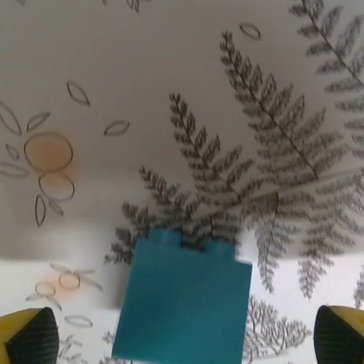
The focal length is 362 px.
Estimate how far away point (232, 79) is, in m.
0.085
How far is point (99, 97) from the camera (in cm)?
8.8
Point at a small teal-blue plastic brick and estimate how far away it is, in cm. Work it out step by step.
Position in the image: (183, 304)
Endpoints: (125, 290), (246, 314)
Size in pixels = √((246 - 125)² + (314 - 290)²) = 123 px
Physical size ≈ 3.2 cm
Distance from the camera = focal length · physical size / size in pixels = 362 · 3.2 / 123 = 9.4 cm
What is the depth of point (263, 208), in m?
0.102
